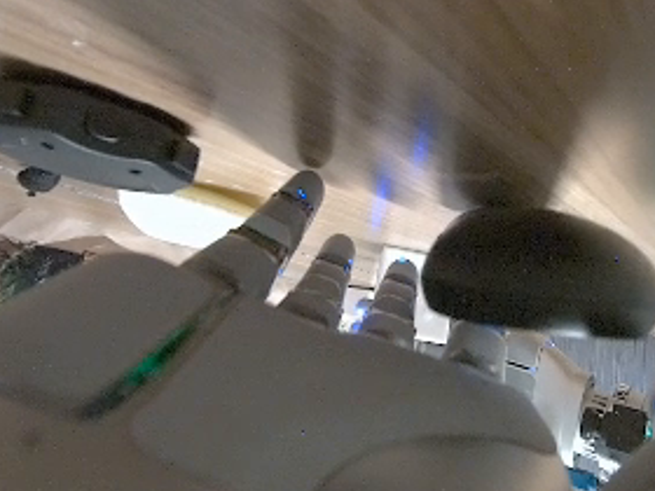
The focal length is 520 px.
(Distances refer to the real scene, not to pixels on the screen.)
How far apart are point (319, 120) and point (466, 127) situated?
0.04 m

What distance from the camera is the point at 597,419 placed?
0.31 m

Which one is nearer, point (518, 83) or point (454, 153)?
point (518, 83)

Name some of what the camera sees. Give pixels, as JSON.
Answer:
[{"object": "TV remote", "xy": [536, 270]}]

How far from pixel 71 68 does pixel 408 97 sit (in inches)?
3.83

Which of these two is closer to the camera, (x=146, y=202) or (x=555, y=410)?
(x=146, y=202)

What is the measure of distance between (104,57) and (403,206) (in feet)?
0.42

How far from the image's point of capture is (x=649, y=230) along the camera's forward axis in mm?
180

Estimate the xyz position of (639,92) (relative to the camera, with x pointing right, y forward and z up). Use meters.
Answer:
(0.060, 0.091, 0.027)

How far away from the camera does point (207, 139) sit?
197 millimetres

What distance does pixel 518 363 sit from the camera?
37.6 centimetres

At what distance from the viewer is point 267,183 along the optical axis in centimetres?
24.6

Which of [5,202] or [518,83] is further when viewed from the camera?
[5,202]

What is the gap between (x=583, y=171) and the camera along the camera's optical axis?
0.14 metres

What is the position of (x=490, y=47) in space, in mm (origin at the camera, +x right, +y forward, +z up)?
(30, 91, 34)

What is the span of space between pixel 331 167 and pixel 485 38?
0.11m

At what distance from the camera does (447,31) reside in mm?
89

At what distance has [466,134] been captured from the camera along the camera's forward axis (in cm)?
13.3
